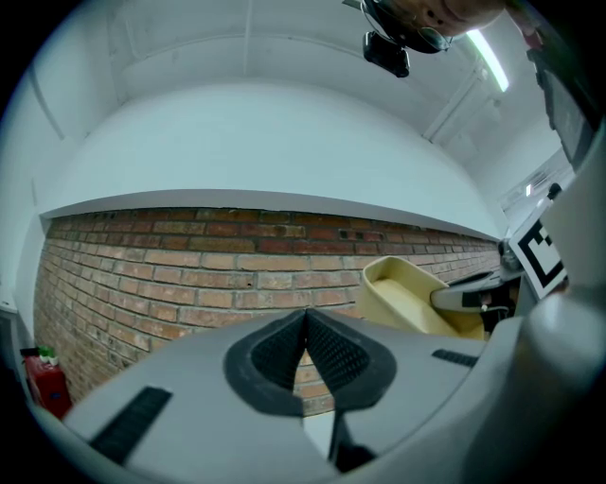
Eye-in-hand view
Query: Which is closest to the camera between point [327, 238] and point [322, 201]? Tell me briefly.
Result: Point [322, 201].
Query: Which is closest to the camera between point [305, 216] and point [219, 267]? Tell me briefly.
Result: Point [219, 267].
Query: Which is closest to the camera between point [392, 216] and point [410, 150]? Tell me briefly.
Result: Point [392, 216].
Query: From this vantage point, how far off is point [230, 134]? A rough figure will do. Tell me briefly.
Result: Somewhere near 43 cm.
